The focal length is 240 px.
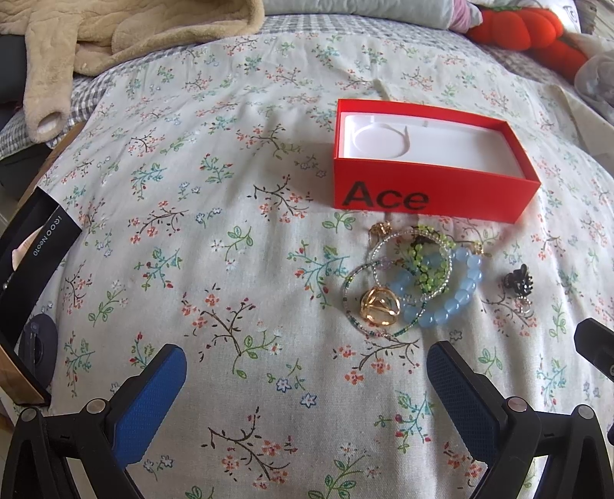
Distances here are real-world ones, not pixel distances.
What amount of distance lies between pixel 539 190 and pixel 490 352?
220 mm

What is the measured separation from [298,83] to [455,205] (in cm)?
31.8

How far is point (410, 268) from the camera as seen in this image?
20.1cm

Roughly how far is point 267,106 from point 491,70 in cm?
43.6

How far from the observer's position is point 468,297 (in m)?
0.181

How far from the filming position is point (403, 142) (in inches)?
8.93

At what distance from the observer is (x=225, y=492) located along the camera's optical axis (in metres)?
0.123

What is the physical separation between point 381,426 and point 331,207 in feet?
0.582

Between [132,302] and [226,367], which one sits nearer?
[226,367]

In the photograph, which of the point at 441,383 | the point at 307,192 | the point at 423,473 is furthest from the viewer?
the point at 307,192

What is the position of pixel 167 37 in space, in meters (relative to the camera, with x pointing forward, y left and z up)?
(0.414, 0.313, 0.491)

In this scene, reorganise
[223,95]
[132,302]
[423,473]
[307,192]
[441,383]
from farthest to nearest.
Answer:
[223,95] → [307,192] → [132,302] → [423,473] → [441,383]

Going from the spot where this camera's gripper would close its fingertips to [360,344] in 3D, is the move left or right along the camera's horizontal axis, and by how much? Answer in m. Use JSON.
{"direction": "right", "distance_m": 0.035}

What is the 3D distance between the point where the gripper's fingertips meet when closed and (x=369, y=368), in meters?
0.063

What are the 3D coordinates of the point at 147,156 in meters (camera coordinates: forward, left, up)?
(0.282, 0.193, 0.124)

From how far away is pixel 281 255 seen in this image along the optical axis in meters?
0.214

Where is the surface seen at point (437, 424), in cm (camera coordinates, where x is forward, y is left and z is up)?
(14.1, -8.3, -10.6)

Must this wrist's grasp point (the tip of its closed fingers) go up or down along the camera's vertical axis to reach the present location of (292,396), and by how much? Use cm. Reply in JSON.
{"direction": "down", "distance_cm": 5.1}

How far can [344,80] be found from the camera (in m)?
0.377

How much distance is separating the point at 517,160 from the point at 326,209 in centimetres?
19.1

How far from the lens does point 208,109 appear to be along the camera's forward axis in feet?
1.087

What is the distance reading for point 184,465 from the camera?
0.429ft

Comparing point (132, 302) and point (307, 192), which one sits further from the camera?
point (307, 192)

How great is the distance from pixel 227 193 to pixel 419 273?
17.9 centimetres

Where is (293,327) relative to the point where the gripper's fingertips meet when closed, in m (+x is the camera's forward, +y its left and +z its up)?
(0.053, 0.009, -0.012)

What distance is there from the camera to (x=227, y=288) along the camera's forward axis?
0.201 m

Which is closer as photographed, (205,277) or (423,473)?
(423,473)
